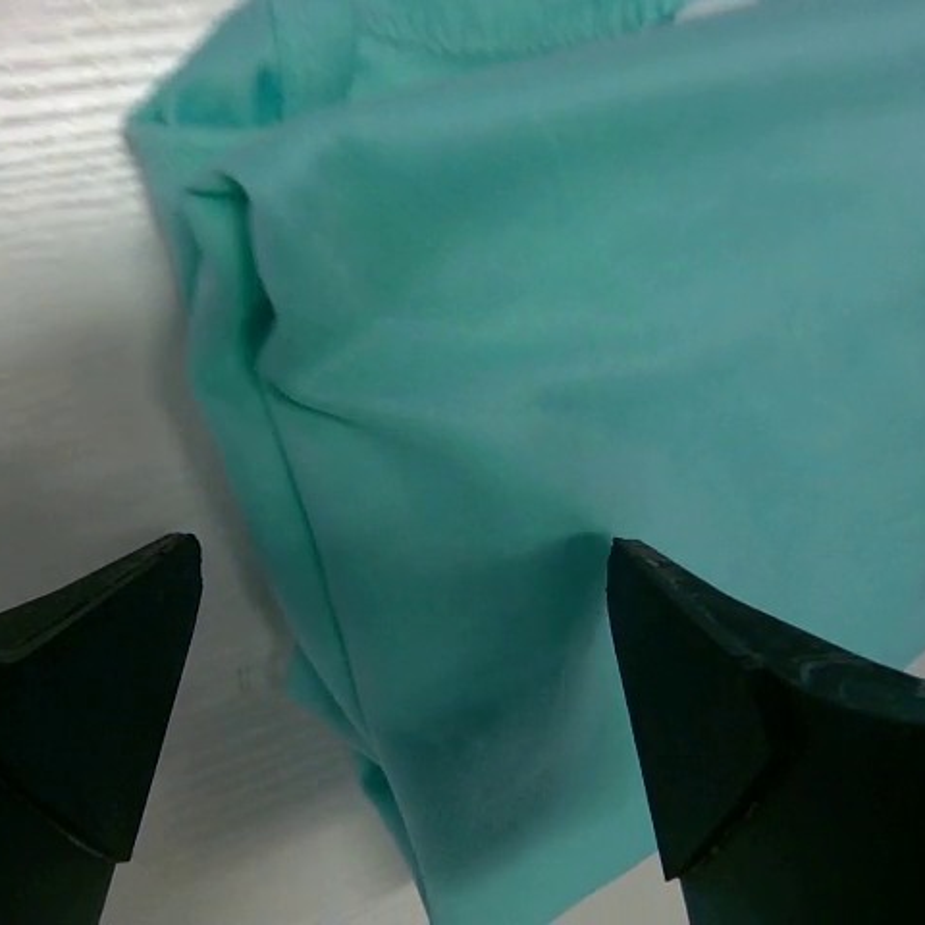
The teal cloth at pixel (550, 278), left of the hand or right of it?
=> Right, as far as I can tell.
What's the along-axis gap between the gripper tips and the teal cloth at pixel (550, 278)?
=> Approx. 1.8 inches.
